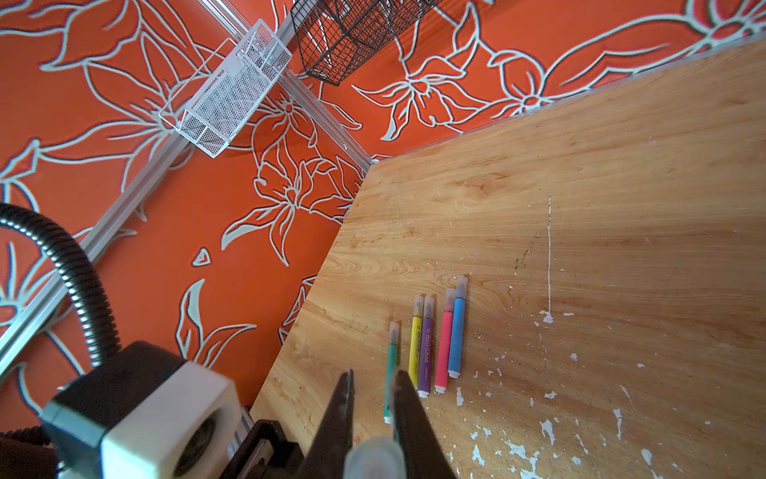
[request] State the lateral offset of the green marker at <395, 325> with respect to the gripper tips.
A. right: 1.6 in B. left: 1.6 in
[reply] A
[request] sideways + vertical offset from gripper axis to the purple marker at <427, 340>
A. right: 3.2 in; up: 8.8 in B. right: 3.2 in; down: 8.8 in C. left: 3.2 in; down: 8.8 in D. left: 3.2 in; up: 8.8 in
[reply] B
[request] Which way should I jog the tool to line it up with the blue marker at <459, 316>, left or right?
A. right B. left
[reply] A
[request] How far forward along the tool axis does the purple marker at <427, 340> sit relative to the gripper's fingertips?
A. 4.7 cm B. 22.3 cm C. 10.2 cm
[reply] B
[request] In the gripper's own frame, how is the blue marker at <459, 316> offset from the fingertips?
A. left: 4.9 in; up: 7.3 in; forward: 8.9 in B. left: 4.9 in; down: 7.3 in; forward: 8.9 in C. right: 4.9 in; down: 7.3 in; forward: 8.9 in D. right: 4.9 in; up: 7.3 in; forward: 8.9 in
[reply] C
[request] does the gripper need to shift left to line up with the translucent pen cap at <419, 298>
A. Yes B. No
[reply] B
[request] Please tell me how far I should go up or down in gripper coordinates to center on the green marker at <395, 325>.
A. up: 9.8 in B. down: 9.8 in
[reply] B
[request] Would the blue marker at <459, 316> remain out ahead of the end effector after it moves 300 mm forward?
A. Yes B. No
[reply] B
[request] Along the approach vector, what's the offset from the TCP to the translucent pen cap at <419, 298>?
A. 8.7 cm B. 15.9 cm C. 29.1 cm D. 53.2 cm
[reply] C
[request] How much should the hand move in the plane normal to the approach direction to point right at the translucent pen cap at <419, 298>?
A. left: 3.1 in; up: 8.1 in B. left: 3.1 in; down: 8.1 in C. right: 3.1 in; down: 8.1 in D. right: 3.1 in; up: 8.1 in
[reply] C
